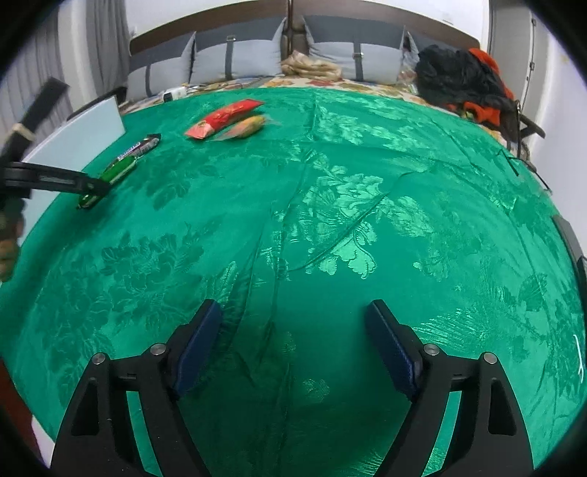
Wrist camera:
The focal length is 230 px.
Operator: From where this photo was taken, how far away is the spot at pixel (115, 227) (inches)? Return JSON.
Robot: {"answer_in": 6.6}
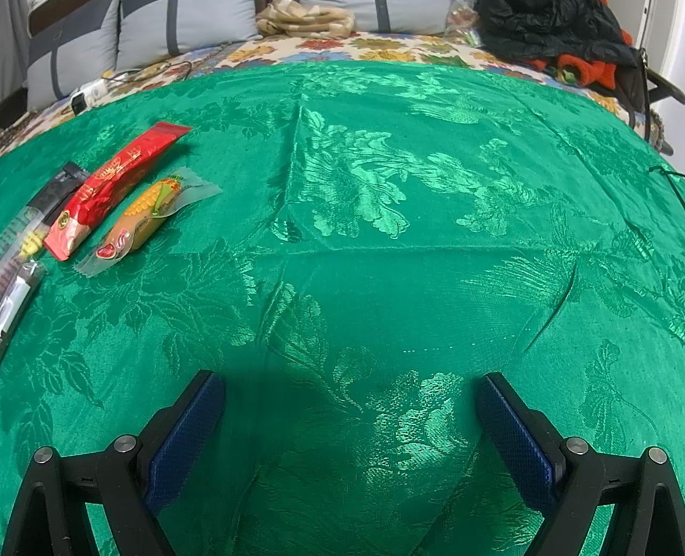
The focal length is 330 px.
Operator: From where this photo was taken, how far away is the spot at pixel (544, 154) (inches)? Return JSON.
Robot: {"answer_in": 8.7}
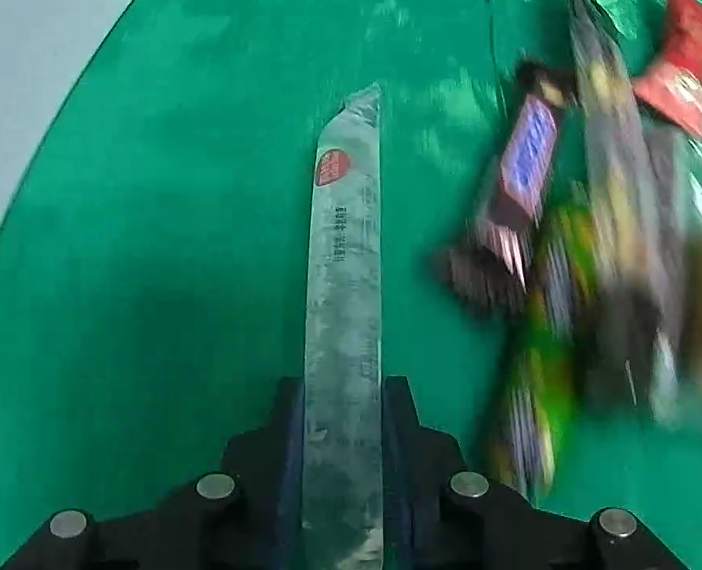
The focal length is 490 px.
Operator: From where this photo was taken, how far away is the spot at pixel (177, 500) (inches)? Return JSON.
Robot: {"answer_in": 2.8}
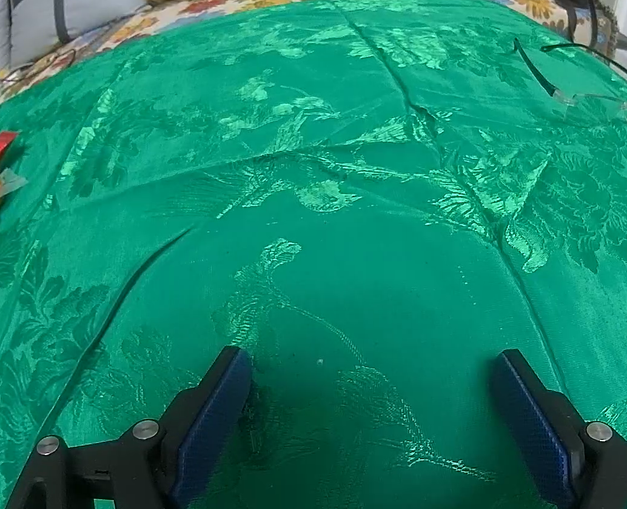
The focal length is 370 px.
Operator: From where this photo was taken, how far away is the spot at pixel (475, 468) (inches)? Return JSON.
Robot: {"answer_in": 3.6}
